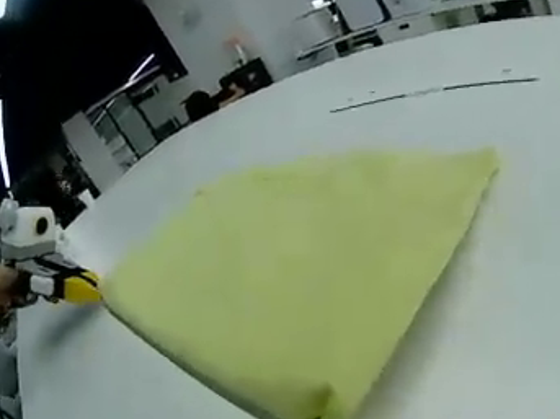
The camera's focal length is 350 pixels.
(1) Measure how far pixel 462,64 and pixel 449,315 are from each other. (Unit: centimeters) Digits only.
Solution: 44.9
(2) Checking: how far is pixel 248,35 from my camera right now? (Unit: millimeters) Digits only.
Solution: 2434
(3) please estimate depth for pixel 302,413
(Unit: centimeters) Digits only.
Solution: 11.2
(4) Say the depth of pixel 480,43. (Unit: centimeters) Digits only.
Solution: 51.1
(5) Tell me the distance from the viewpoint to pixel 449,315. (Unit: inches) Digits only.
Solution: 4.9
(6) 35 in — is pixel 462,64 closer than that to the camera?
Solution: Yes
